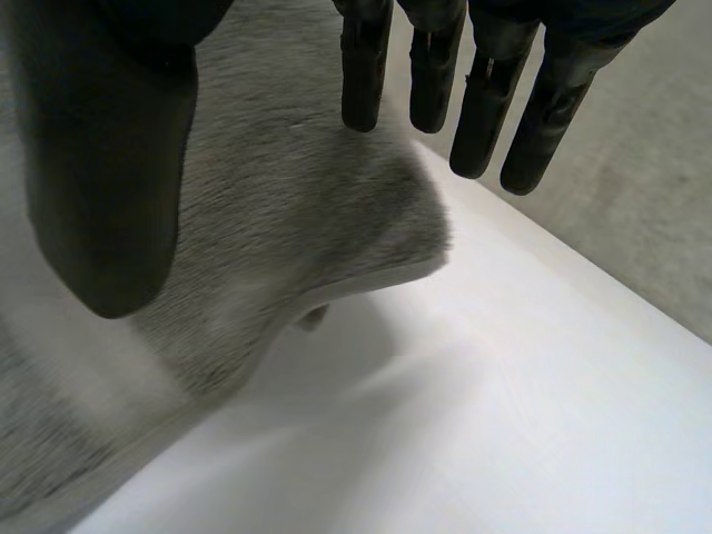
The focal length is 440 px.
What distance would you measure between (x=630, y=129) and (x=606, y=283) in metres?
0.211

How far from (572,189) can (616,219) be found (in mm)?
75

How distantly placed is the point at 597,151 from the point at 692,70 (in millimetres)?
135

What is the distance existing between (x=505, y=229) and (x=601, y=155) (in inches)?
7.05

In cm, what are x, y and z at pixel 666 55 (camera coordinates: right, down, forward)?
(40.2, -26.6, 55.5)

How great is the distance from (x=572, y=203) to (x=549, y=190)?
1.53 inches

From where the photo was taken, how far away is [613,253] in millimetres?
621

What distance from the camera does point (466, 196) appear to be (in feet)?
2.122

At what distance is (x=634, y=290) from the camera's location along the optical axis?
60.9 centimetres

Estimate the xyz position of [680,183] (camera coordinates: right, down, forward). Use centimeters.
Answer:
(42.5, -10.4, 56.2)

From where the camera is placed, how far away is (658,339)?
0.516m

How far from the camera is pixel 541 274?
21.34 inches

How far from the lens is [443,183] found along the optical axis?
65.5 centimetres

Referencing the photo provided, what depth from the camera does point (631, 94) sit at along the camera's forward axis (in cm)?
58.4

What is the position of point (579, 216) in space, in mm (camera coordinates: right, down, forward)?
(336, -70, 645)

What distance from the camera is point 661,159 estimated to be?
0.572 meters

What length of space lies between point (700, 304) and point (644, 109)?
10.47 inches

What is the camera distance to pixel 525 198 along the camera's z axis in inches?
27.06
